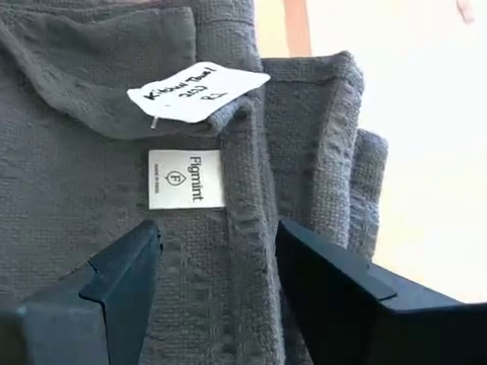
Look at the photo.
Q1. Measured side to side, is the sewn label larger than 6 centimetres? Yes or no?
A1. No

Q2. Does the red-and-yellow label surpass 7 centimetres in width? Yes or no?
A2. Red-and-yellow label not visible

